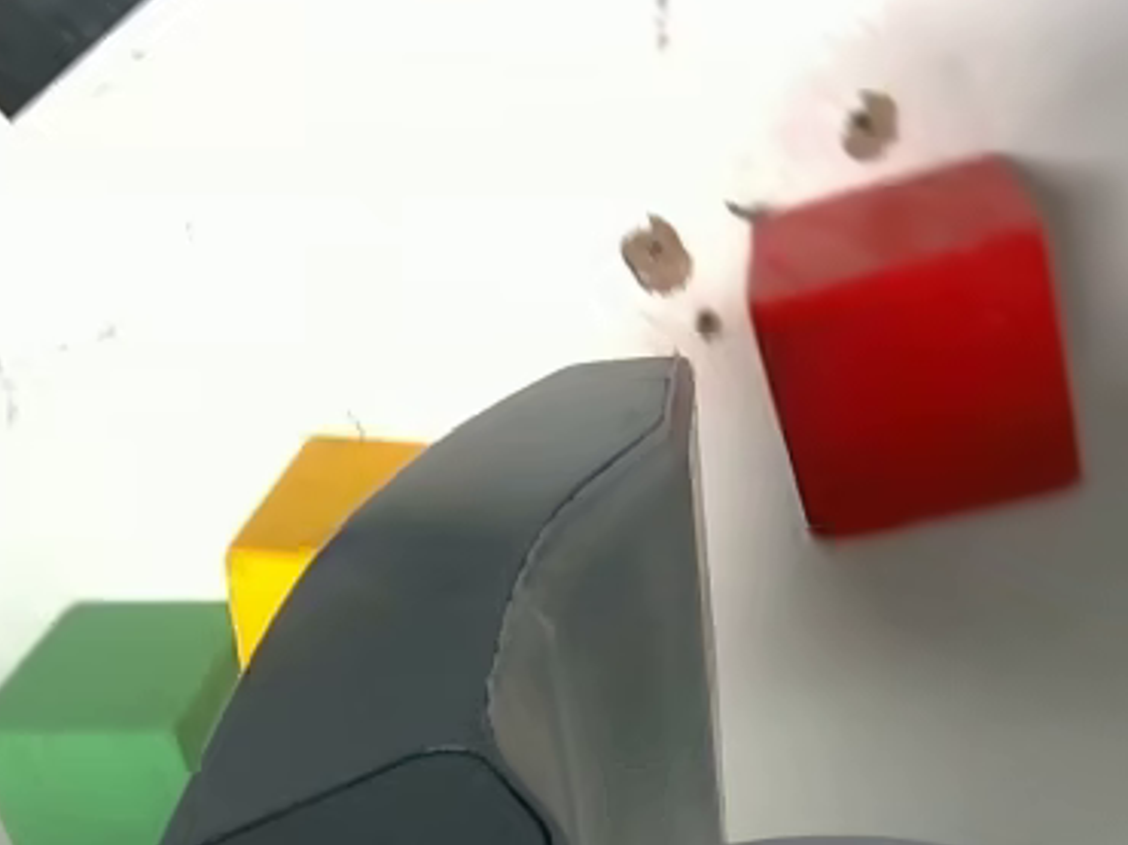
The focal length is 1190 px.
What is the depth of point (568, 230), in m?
0.196
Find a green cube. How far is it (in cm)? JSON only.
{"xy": [89, 739], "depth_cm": 20.6}
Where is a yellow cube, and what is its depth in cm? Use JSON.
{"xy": [333, 477], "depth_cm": 20.4}
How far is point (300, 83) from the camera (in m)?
0.187
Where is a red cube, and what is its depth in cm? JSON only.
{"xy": [903, 297], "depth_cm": 15.4}
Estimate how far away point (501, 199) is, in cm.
19.4
